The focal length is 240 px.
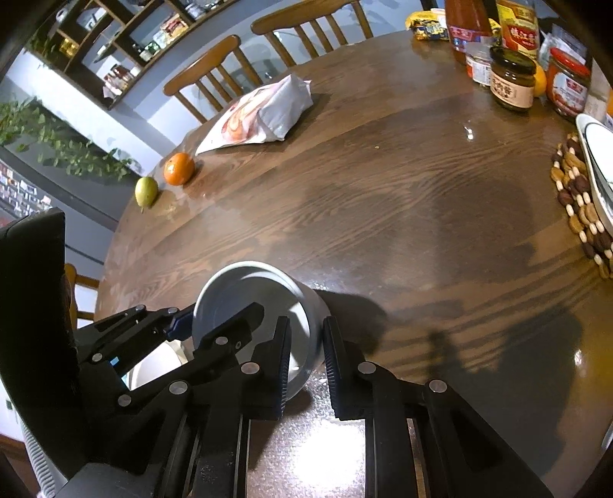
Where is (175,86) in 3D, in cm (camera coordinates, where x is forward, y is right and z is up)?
(73.1, -58.9, 80.6)

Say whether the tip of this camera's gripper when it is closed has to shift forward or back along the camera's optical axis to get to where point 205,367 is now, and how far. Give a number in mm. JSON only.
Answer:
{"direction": "back", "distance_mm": 41}

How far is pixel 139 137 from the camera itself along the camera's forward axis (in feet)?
3.085

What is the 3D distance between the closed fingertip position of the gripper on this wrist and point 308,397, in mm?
68

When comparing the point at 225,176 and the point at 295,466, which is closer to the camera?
the point at 295,466

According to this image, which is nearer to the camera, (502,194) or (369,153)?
(502,194)

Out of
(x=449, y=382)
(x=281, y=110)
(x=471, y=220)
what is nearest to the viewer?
(x=449, y=382)

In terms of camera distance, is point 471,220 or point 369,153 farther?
point 369,153

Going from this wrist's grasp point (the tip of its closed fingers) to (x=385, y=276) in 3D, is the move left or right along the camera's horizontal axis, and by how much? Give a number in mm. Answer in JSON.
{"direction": "right", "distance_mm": 57}

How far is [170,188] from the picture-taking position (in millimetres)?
398

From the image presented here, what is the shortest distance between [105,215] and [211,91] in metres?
0.845

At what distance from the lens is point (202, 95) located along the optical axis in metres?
0.948

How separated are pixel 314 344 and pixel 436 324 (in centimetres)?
8.5

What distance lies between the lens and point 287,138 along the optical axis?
276mm

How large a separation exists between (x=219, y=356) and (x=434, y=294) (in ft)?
0.447

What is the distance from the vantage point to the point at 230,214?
266 mm

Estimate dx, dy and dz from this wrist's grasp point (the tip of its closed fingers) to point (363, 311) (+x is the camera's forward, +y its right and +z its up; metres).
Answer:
(0.032, 0.040, 0.002)

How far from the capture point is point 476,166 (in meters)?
0.153

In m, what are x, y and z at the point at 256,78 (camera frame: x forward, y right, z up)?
(0.787, -0.209, 0.805)

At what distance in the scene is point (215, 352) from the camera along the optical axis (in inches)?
3.85

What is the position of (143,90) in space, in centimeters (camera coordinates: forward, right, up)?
(80.5, -88.3, 94.4)

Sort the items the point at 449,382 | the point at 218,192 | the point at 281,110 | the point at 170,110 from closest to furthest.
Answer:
the point at 449,382, the point at 281,110, the point at 218,192, the point at 170,110

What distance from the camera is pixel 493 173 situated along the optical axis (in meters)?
0.143

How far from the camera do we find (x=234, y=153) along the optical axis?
0.323 m

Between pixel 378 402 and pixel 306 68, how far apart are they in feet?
1.706

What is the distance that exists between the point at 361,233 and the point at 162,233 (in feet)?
1.072
